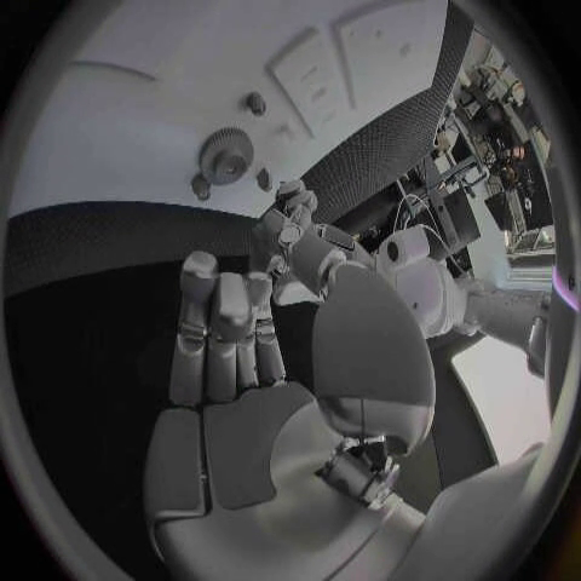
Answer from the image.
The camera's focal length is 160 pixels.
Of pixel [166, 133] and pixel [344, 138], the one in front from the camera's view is pixel [166, 133].
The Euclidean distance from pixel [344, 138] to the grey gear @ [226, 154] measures 19.0 cm.
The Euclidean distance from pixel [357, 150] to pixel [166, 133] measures 30.8 cm.
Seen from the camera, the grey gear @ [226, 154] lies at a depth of 13.5 cm.
